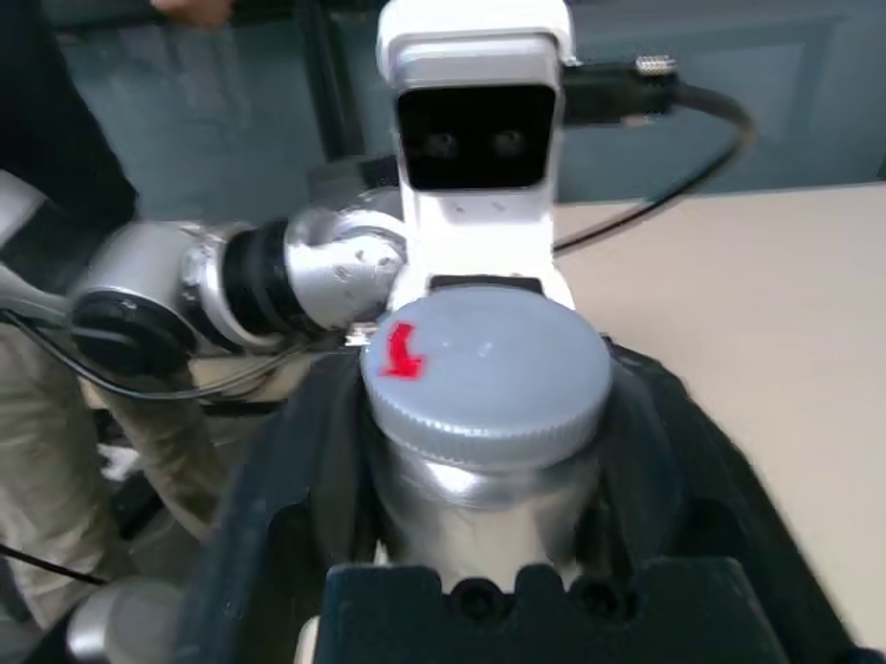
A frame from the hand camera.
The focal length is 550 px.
Question: How wide should I open the fingers to get around the cap, in mm?
Answer: 47

